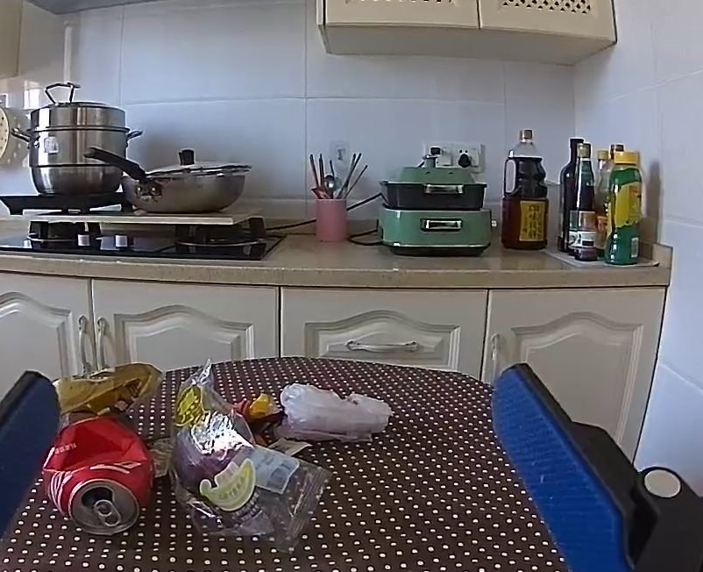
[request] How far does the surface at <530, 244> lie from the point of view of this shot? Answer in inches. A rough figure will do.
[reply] Looks like 50 inches.
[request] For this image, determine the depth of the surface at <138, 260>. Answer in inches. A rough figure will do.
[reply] About 42 inches.
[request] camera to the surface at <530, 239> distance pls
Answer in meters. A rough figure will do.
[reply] About 1.27 meters from the camera.
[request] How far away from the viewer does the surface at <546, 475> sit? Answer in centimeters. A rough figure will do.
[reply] Maybe 9 centimeters.
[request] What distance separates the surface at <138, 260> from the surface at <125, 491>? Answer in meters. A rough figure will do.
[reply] Close to 0.79 meters.
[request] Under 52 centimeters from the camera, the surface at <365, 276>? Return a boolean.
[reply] false
